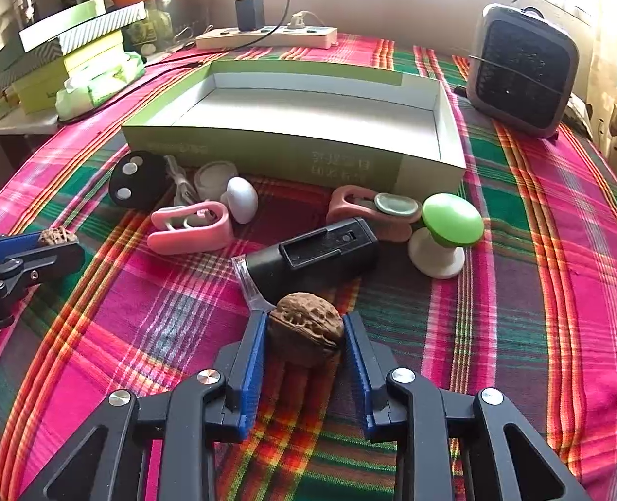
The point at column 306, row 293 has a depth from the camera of 12.0 centimeters.
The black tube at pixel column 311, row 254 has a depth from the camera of 12.9 centimeters.
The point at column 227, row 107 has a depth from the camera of 25.7 centimeters.
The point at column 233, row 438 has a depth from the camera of 6.5 centimeters.
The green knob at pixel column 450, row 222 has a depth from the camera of 12.8 centimeters.
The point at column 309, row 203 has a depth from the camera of 17.8 centimeters.
